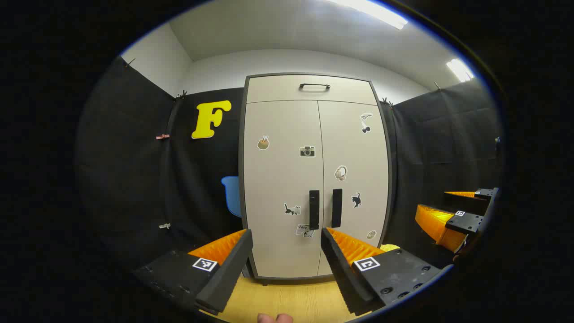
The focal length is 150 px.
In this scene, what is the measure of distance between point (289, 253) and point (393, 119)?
1.325 metres

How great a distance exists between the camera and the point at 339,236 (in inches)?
4.90

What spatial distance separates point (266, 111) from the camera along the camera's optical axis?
464mm

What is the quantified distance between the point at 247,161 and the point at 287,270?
0.527m

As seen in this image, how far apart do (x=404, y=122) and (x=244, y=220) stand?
4.549ft

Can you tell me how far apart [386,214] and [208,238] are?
110.2 centimetres

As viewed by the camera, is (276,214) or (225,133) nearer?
(276,214)

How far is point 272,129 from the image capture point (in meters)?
0.459

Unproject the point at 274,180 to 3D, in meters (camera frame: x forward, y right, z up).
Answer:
(0.449, -0.048, -0.055)

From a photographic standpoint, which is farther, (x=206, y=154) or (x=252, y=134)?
(x=206, y=154)

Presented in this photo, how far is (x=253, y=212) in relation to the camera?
1.447 feet

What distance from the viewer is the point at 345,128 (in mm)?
458

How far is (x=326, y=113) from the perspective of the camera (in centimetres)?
46.4

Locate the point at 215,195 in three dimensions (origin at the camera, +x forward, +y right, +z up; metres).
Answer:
(0.833, -0.486, -0.230)

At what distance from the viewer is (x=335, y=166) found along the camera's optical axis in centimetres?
45.0

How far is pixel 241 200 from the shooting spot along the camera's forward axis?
44.1 centimetres

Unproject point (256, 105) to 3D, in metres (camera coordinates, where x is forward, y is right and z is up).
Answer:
(0.465, -0.119, 0.235)

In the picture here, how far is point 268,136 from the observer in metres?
0.457

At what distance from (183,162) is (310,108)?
852 mm

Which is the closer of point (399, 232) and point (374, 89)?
point (374, 89)

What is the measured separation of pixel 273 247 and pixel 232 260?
1.448 feet
